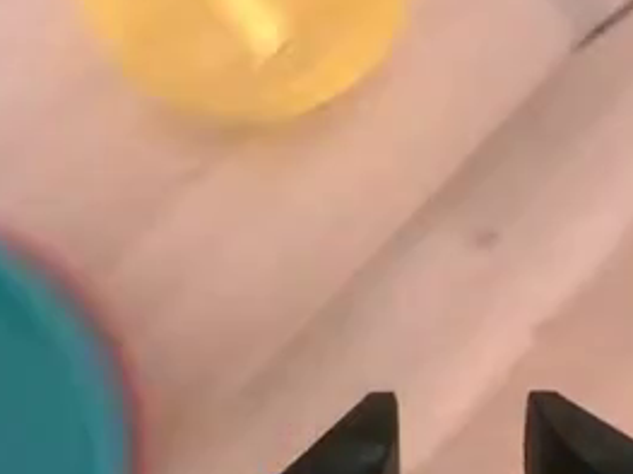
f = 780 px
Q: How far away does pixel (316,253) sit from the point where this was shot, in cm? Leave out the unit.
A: 32.0
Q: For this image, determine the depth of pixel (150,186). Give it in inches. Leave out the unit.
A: 12.5
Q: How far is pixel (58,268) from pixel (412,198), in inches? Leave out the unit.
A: 5.6
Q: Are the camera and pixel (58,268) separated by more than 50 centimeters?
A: no
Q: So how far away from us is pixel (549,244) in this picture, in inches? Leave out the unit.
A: 14.7
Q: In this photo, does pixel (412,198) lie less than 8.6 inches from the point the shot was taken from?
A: no
